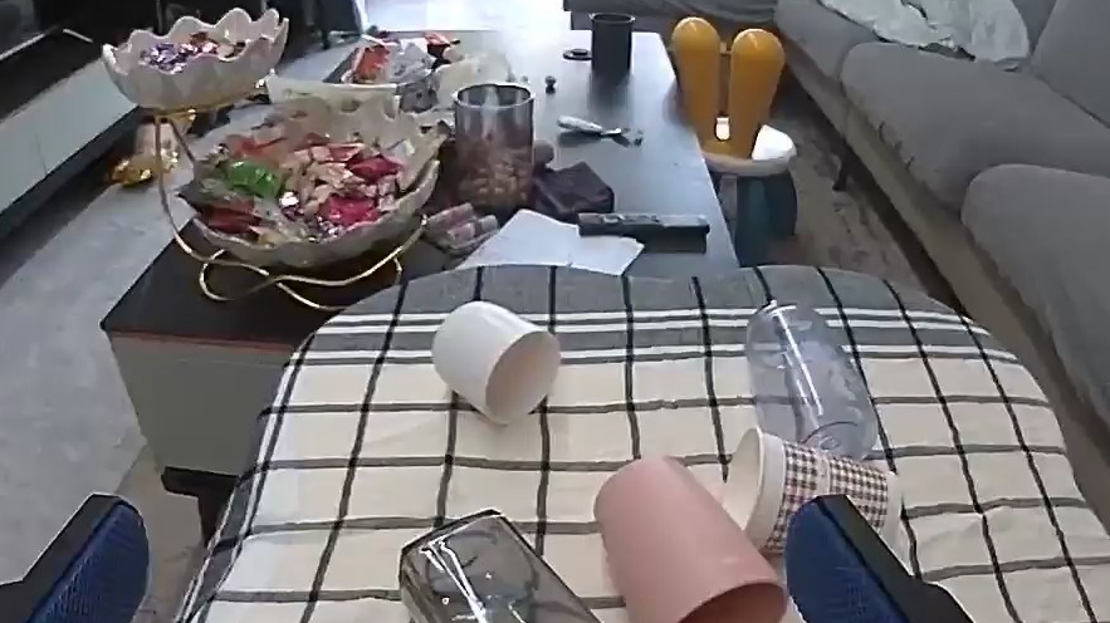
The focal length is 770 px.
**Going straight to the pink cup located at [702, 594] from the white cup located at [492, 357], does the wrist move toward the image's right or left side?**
right

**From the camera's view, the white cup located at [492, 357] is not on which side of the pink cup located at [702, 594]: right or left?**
right

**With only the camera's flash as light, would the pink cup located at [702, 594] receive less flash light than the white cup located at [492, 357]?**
no

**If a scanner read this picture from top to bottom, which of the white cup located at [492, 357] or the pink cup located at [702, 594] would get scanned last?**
the pink cup

